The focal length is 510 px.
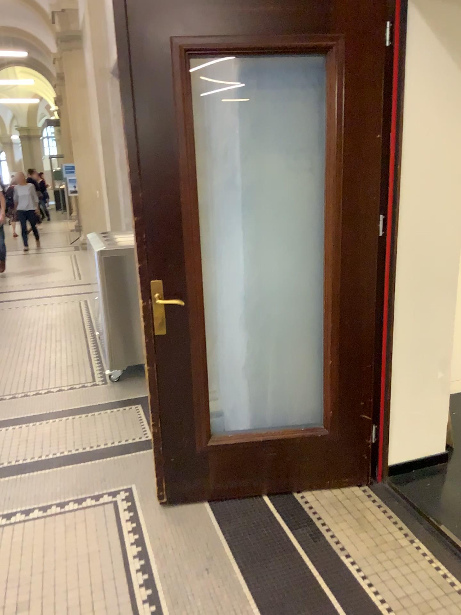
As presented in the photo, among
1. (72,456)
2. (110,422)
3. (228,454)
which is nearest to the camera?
(228,454)

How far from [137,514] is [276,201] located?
1.57 meters

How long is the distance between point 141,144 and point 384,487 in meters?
1.91

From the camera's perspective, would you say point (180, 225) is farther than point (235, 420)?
No

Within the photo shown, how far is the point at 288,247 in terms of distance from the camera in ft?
7.83

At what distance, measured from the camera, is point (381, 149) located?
2.11m

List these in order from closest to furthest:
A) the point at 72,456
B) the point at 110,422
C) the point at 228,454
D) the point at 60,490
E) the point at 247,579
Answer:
the point at 247,579 → the point at 228,454 → the point at 60,490 → the point at 72,456 → the point at 110,422

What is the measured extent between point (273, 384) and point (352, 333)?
1.64 feet

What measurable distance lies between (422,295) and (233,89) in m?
1.26

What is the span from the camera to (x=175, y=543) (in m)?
2.16

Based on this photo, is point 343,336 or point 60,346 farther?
point 60,346

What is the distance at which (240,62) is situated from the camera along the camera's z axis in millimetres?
2184

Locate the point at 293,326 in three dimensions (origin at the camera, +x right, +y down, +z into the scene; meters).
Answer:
(0.30, 0.10, 2.48)

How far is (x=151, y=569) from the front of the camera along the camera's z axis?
202 cm

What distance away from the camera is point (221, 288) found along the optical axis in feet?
8.89

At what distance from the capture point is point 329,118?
2035 mm

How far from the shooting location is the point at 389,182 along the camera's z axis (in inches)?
85.1

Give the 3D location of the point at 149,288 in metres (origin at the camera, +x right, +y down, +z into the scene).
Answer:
(-0.34, -0.07, 2.11)

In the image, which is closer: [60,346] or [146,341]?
[146,341]

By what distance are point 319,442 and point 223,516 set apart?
55 cm

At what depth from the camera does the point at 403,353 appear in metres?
2.38

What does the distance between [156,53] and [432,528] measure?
222 cm

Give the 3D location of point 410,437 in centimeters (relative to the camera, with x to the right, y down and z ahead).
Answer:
(88, 65, 252)
